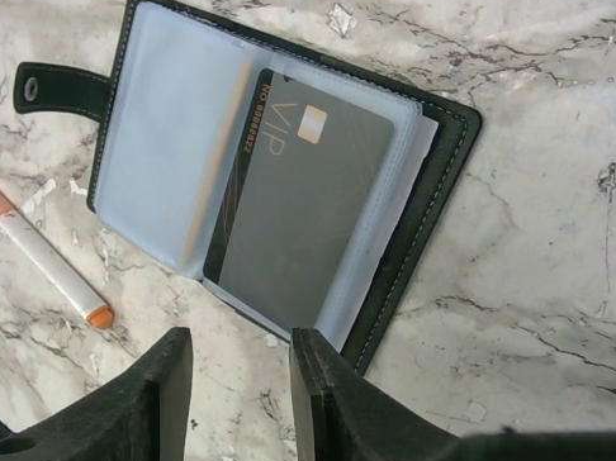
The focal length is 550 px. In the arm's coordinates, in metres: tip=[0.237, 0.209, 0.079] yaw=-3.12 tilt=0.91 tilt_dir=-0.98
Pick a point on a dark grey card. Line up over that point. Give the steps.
Dark grey card: at (313, 139)
Where the gripper would land: (334, 302)
Error right in the image: about -0.006 m
Error up in the image: about 0.056 m
Image right, in the arm's axes = (cos(yaw), sin(yaw)) = (cos(-3.12), sin(-3.12)) = (-1.000, -0.022)
Image up, in the arm's axes = (-sin(yaw), cos(yaw)) = (0.022, -1.000)
Move = error right * image right + error up * image up = -0.006 * (-1.000, -0.022) + 0.056 * (0.022, -1.000) = (0.007, -0.056) m
Goal = tip + move = (0.237, 0.209) + (0.007, -0.056) = (0.244, 0.153) m
Length of the move = sqrt(0.007^2 + (-0.056)^2) = 0.056 m
Lined up already (within 0.02 m)? 0.056 >= 0.02, so no
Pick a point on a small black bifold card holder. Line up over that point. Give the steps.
Small black bifold card holder: at (280, 158)
Where the gripper would land: (334, 302)
Error right in the image: about -0.019 m
Error up in the image: about 0.050 m
Image right, in the arm's axes = (cos(yaw), sin(yaw)) = (cos(-3.12), sin(-3.12)) = (-1.000, -0.022)
Image up, in the arm's axes = (-sin(yaw), cos(yaw)) = (0.022, -1.000)
Move = error right * image right + error up * image up = -0.019 * (-1.000, -0.022) + 0.050 * (0.022, -1.000) = (0.020, -0.050) m
Goal = tip + move = (0.237, 0.209) + (0.020, -0.050) = (0.257, 0.159) m
Length of the move = sqrt(0.020^2 + (-0.050)^2) = 0.054 m
Lined up already (within 0.02 m)? 0.054 >= 0.02, so no
